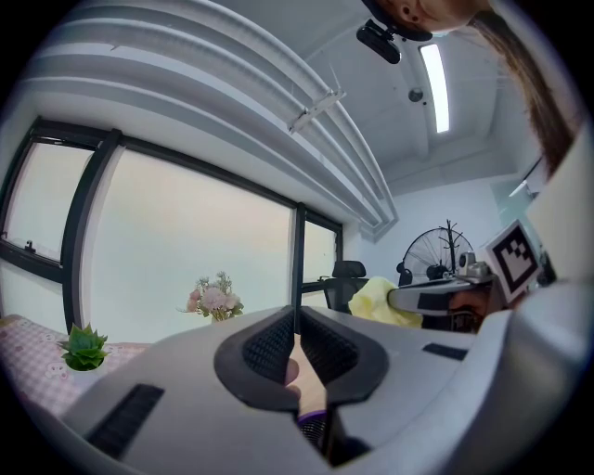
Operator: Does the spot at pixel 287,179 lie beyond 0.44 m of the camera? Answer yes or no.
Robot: Yes.
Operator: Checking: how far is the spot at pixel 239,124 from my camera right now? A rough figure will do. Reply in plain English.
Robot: Estimated at 0.76 m.
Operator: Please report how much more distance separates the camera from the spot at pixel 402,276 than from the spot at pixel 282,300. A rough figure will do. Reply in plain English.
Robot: 0.60 m, approximately.
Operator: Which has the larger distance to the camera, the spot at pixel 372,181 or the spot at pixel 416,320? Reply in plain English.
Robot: The spot at pixel 372,181 sits farther back.
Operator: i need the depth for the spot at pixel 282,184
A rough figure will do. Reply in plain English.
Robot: Somewhere near 1.16 m.
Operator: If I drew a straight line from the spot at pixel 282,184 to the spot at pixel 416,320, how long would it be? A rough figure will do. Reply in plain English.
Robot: ~1.21 m
